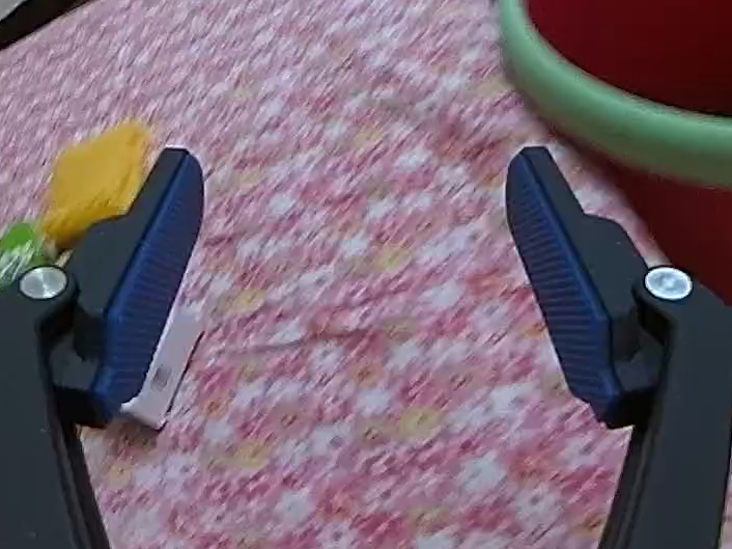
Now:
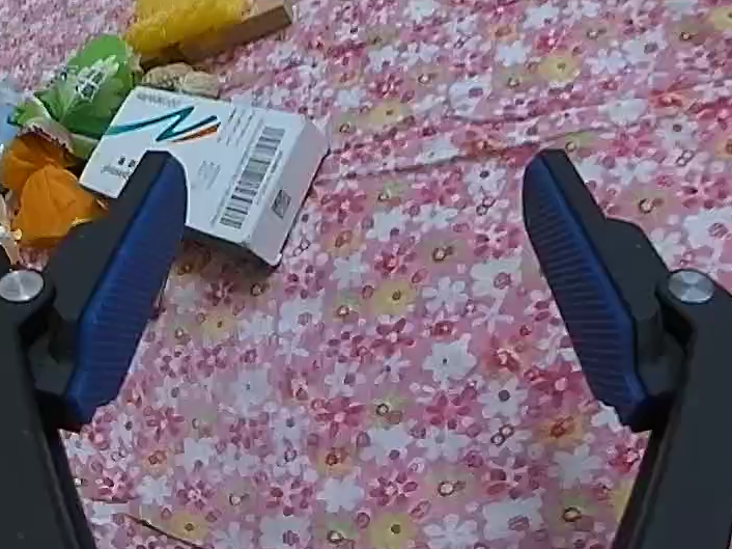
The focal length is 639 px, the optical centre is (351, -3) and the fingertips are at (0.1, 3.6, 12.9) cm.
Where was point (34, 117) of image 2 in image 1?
out of view
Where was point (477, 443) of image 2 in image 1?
out of view
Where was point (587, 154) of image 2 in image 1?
[407, 337]
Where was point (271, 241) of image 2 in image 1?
[157, 406]
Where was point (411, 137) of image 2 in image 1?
[267, 321]
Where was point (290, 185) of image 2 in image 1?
[171, 360]
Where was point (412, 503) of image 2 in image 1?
out of view
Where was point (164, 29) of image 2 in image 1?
[70, 221]
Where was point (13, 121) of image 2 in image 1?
out of view
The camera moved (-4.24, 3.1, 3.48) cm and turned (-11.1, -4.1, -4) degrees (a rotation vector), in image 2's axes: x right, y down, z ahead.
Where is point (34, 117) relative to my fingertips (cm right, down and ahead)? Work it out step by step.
Same point in image 1: out of view, so can't triangulate
Estimated depth ~ 24.4 cm
Right of the camera ~ -13.5 cm
Down from the camera ~ 5.1 cm
From the fingertips = (right, down, depth) - fingertips = (-13.5, 5.1, 24.4) - (0.1, 3.6, 12.9) = (-13.6, 1.5, 11.5) cm
Between the fingers? no
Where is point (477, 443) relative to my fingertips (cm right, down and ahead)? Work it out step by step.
Same point in image 1: out of view, so can't triangulate
Estimated depth ~ 13.0 cm
Right of the camera ~ 3.2 cm
Down from the camera ~ 11.2 cm
From the fingertips = (right, down, depth) - fingertips = (3.2, 11.2, 13.0) - (0.1, 3.6, 12.9) = (3.1, 7.6, 0.1) cm
Between the fingers? no
